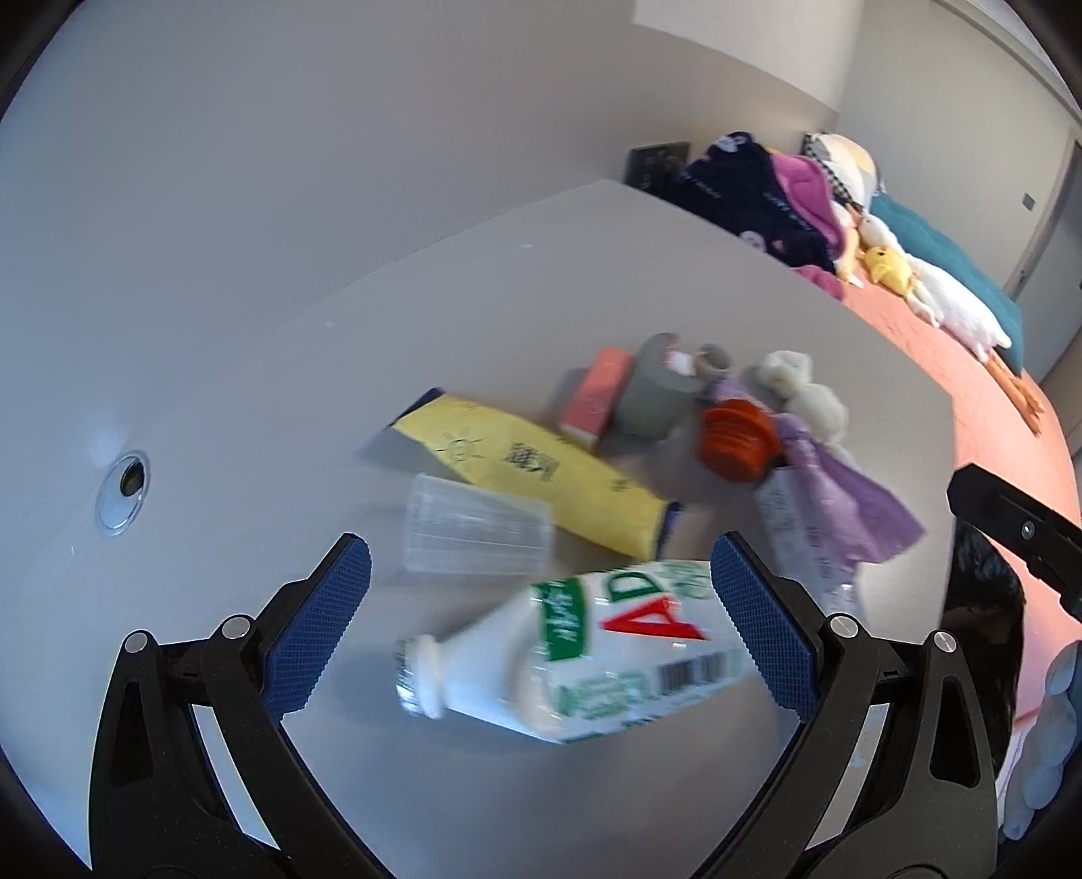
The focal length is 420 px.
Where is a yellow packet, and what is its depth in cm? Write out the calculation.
Pixel: (501, 453)
Edge pixels: (410, 408), (668, 534)
Apparent span = sqrt((668 - 410)^2 + (534 - 408)^2) = 287 px
Actual span: about 13.8 cm
Distance from the camera = focal length * actual span / apparent span = 420 * 13.8 / 287 = 20.2 cm
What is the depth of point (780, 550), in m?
0.183
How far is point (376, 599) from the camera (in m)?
0.166
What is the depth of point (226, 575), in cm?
15.9
